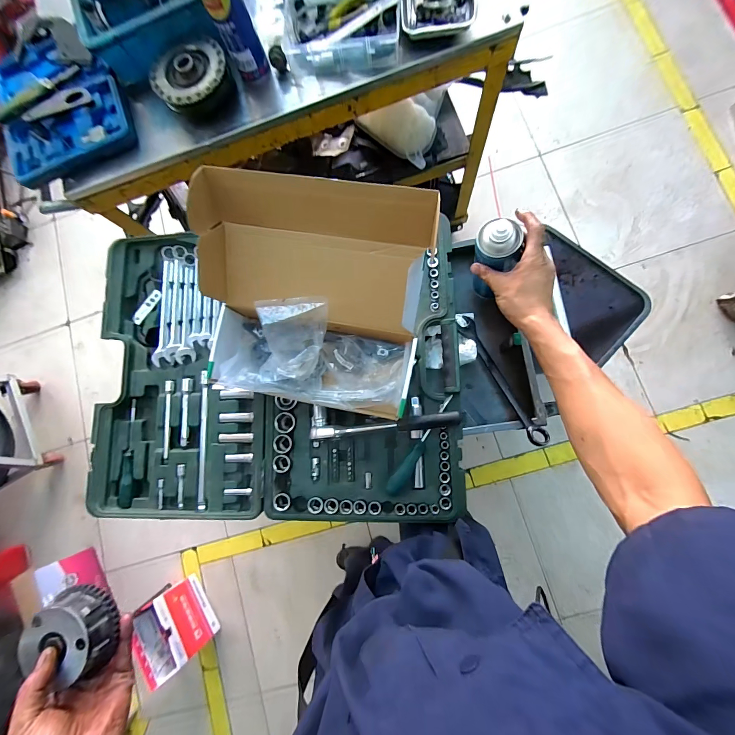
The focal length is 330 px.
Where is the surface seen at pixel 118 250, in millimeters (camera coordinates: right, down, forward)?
(-483, -226, 648)

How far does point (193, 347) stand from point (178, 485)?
9.69 inches

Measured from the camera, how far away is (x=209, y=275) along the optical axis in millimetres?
470

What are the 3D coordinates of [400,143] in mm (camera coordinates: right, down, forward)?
(89, -603, 902)

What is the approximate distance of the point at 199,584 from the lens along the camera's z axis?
129.8 cm

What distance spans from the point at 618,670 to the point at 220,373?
531mm

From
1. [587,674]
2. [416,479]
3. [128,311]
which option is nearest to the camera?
[587,674]

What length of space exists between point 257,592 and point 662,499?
1482mm

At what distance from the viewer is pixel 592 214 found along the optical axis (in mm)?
1410

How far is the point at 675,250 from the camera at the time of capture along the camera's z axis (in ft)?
4.39

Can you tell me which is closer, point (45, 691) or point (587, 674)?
point (587, 674)

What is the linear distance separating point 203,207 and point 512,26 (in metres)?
0.67

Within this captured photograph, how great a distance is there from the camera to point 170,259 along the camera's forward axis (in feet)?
2.11

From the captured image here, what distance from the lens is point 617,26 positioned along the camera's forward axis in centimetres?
136.9

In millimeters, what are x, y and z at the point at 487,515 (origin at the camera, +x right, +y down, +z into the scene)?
(480, 591, 1337)

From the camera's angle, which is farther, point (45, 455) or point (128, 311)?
point (45, 455)

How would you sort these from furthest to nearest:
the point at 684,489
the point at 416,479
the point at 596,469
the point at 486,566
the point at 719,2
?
the point at 719,2, the point at 416,479, the point at 486,566, the point at 596,469, the point at 684,489

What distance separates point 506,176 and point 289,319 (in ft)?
4.72

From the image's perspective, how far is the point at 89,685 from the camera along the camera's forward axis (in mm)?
362

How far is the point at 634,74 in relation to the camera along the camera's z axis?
1358 mm

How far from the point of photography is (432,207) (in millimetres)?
393

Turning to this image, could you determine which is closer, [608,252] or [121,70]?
[121,70]

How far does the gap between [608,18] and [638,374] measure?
1465 millimetres
